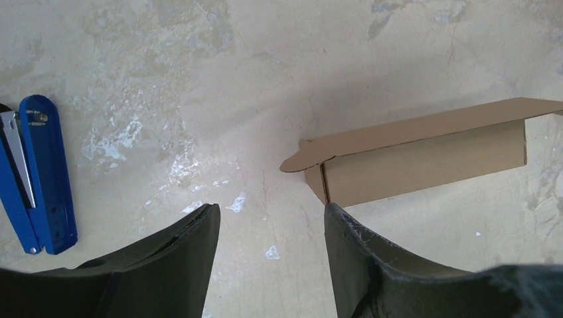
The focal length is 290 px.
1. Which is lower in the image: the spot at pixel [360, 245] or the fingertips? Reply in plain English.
The spot at pixel [360, 245] is lower in the image.
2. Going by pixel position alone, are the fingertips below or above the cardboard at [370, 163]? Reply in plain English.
In the picture, the fingertips are below the cardboard at [370, 163].
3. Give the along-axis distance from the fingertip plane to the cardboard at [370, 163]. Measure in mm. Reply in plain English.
Looks like 71 millimetres.
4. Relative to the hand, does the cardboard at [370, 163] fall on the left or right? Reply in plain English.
From what I can see, right.
